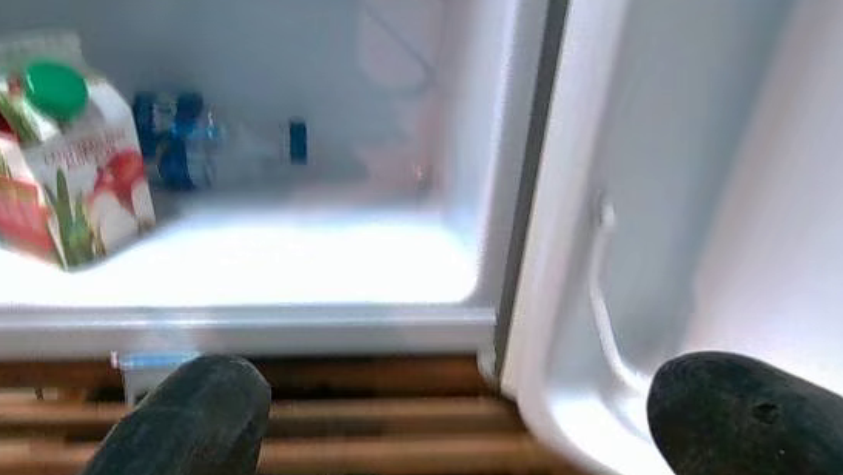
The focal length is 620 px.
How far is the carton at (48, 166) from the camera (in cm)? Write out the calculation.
Actual span ~ 12.0 cm
Endpoints: (17, 38), (74, 267)
Span in the image = sqrt((74 - 17)**2 + (267 - 38)**2) = 236 px
Distance from the camera = focal length * actual span / span in the image = 620 * 12.0 / 236 = 31.5 cm
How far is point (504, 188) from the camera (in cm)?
31.1
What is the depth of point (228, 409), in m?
0.081
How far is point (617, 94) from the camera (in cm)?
16.7
